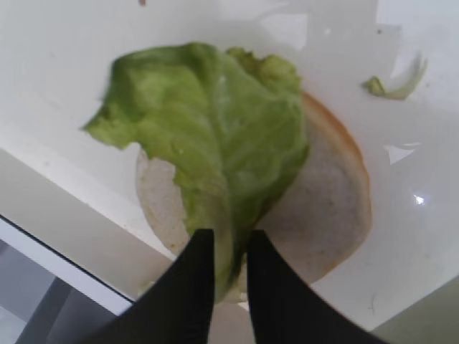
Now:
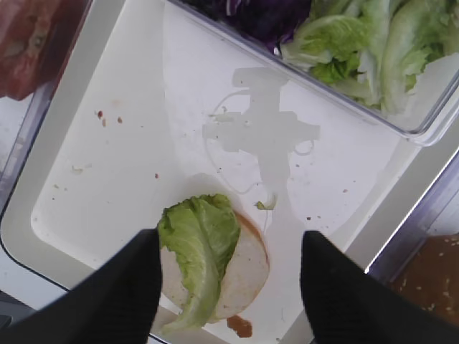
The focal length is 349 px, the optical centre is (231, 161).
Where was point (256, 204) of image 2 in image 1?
[366, 84]
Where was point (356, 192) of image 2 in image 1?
out of view
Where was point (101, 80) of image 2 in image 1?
out of view
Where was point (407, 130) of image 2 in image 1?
out of view
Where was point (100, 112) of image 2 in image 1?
out of view
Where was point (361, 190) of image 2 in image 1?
out of view
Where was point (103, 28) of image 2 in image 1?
out of view
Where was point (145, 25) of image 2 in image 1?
out of view
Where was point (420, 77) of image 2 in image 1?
out of view
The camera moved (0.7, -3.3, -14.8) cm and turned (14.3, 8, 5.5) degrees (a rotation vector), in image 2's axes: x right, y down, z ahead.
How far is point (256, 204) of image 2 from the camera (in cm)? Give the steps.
In image 1: (366, 84)
Lens distortion: small
With the camera's turn undone = (366, 84) rotated by (-14.3, -8, -5.5) degrees = (306, 164)
Shift in x = 306 - 256 = 50 px
Pixels from centre = 306 - 231 = 75 px
Depth = (focal length * move right - pixels from centre * move ahead) / shift = (349 * 0.7 - 75 * (-14.8)) / 50 = (244.3 - (-1110)) / 50 = 1354.3 / 50 = 27.1 cm
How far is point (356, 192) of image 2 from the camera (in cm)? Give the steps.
In image 1: out of view, so can't triangulate
Depth ~ 26.3 cm
